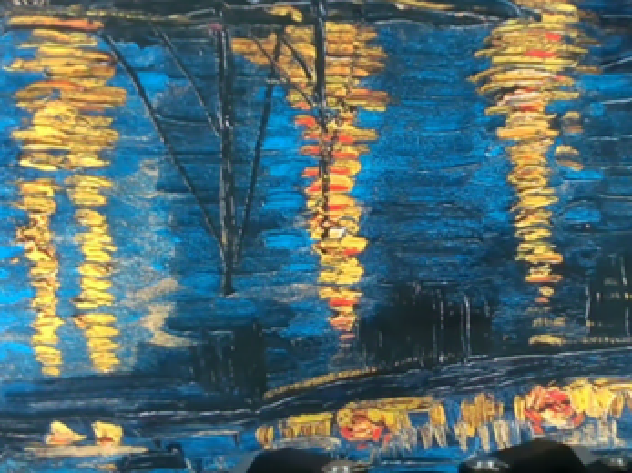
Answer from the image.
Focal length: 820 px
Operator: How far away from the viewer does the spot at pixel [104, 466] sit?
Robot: About 46.3 centimeters.
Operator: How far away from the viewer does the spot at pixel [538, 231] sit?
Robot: About 43.5 centimeters.
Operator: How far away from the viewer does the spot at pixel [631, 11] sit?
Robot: About 42.8 centimeters.
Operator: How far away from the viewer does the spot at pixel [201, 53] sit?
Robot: About 45.4 centimeters.
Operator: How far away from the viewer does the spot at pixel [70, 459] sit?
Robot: About 46.6 centimeters.
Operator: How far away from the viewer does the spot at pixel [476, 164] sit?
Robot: About 43.6 centimeters.
